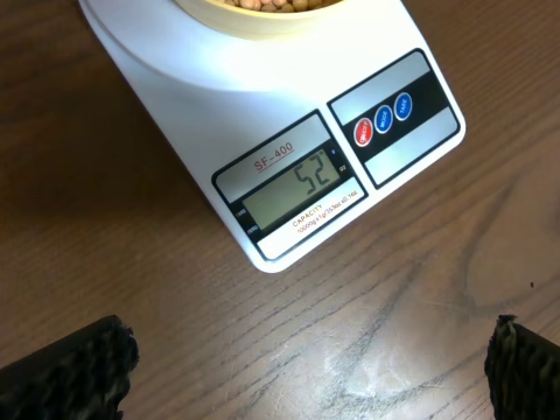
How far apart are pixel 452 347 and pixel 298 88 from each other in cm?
17.9

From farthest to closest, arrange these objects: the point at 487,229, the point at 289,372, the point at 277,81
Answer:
the point at 487,229 → the point at 289,372 → the point at 277,81

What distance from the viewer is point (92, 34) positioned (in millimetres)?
207

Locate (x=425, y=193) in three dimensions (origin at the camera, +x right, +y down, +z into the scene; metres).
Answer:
(0.090, -0.010, 0.227)

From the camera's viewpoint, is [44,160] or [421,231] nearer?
[44,160]

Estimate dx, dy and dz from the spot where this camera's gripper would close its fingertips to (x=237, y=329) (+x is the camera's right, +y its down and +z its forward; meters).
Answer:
(-0.031, 0.031, 0.114)

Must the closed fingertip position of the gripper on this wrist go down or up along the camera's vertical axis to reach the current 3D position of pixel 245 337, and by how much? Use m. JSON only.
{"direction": "down", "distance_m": 0.036}

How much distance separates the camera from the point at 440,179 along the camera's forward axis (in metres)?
0.229

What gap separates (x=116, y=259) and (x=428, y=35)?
0.744 feet

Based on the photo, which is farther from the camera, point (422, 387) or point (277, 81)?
point (422, 387)

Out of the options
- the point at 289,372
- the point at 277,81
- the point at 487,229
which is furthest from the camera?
the point at 487,229

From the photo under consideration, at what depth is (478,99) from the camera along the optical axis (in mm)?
235

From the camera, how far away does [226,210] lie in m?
0.190

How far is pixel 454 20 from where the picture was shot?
236 millimetres

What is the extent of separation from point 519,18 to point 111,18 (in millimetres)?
252

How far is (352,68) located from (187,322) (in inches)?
6.36

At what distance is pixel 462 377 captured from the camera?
224 millimetres

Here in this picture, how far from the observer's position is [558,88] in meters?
0.244

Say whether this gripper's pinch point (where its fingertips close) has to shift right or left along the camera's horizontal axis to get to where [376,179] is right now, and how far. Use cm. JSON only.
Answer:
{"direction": "right", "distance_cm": 4.6}

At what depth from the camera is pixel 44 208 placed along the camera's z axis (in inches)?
7.86

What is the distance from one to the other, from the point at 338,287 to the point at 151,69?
0.148 m

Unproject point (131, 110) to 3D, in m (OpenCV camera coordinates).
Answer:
(-0.078, -0.053, 0.207)

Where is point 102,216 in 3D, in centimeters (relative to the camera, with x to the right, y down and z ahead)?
(-9.1, 0.3, 20.3)

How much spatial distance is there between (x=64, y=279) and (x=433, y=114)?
0.707 ft

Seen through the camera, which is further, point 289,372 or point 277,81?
point 289,372

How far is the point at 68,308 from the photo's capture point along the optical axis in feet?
0.652

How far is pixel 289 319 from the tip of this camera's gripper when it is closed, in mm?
121
